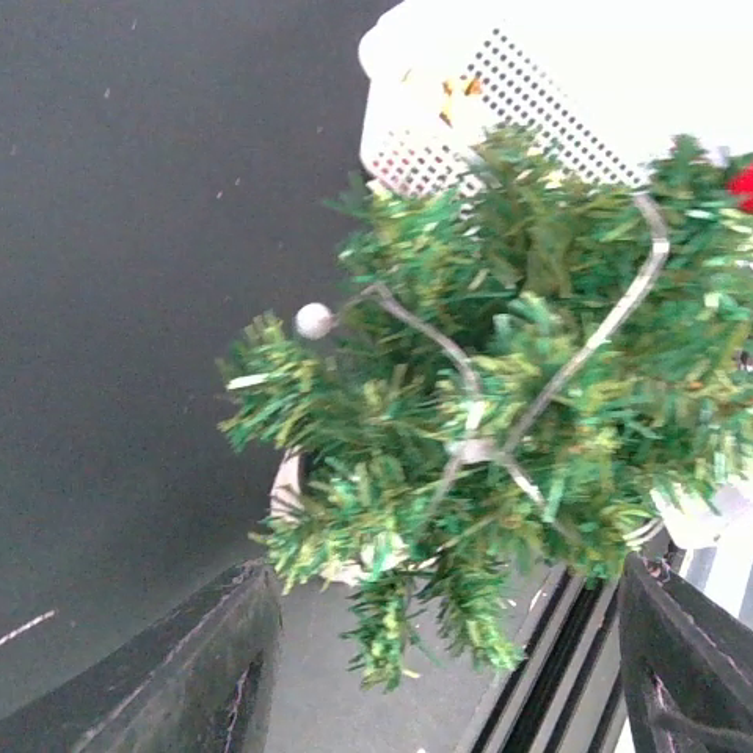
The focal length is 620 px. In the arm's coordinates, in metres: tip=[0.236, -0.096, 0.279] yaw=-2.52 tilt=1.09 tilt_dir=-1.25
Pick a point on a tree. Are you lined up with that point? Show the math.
Tree: pixel (443, 482)
Going straight down, the gripper lands at: (180, 710)
Gap right in the picture ≈ 0.028 m
Gap up in the picture ≈ 0.046 m
Picture right, in the arm's axes = (cos(yaw), sin(yaw)) = (cos(-2.52), sin(-2.52)) = (-0.813, -0.582)
Picture up, in the arm's axes = (-sin(yaw), cos(yaw)) = (0.582, -0.813)
Move = gap right × picture right + gap up × picture up = 0.028 × (-0.813, -0.582) + 0.046 × (0.582, -0.813) = (0.004, -0.054) m
Goal = tip + move = (0.236, -0.096) + (0.004, -0.054) = (0.240, -0.150) m
Length of the move = √(0.004² + (-0.054)²) = 0.054 m
Lined up (within 0.02 m)? 0.054 ≥ 0.02, so no
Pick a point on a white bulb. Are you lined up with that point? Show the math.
White bulb: pixel (314, 320)
Going straight down, the gripper lands at: (180, 710)
Gap right in the picture ≈ 0.002 m
Gap up in the picture ≈ 0.147 m
Picture right, in the arm's axes = (cos(yaw), sin(yaw)) = (cos(-2.52), sin(-2.52)) = (-0.813, -0.582)
Picture up, in the arm's axes = (-sin(yaw), cos(yaw)) = (0.582, -0.813)
Move = gap right × picture right + gap up × picture up = 0.002 × (-0.813, -0.582) + 0.147 × (0.582, -0.813) = (0.084, -0.121) m
Goal = tip + move = (0.236, -0.096) + (0.084, -0.121) = (0.320, -0.217) m
Length of the move = √(0.084² + (-0.121)²) = 0.147 m
Lined up (within 0.02 m)? 0.147 ≥ 0.02, so no
